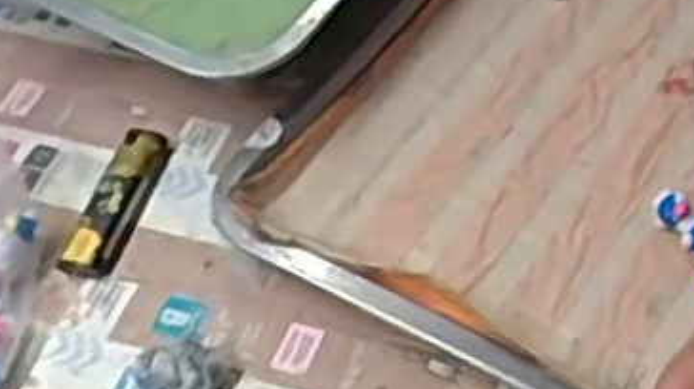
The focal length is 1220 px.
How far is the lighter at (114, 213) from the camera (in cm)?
55.5
